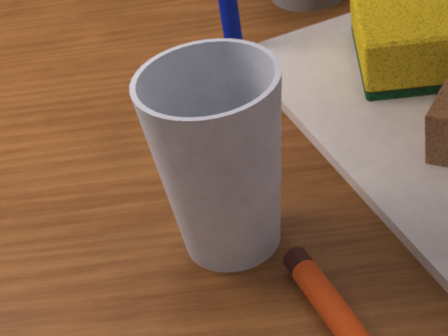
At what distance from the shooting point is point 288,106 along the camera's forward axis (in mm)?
587

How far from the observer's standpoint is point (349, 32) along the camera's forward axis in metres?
0.65

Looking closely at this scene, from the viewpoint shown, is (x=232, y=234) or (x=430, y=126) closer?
(x=232, y=234)

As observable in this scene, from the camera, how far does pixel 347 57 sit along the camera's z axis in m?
0.62

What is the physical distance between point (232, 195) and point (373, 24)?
7.34 inches

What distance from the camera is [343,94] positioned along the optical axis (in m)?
0.59

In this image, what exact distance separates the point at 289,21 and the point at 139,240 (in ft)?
0.83

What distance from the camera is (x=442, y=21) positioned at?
22.24 inches

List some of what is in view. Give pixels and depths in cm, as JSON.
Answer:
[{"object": "cup", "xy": [218, 150], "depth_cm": 42.5}]

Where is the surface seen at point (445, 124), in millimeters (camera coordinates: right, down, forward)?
(120, -23, 498)

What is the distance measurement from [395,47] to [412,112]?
0.135ft

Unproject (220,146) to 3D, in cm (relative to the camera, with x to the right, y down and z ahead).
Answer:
(-0.1, -1.0, 42.4)

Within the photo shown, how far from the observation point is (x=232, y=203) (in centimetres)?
44.9

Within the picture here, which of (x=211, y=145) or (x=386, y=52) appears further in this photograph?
(x=386, y=52)

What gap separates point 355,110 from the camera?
573 millimetres

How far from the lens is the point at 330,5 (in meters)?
0.70

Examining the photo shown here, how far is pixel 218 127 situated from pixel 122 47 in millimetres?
299

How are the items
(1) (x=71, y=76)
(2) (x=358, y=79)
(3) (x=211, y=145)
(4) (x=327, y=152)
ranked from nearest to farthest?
(3) (x=211, y=145), (4) (x=327, y=152), (2) (x=358, y=79), (1) (x=71, y=76)
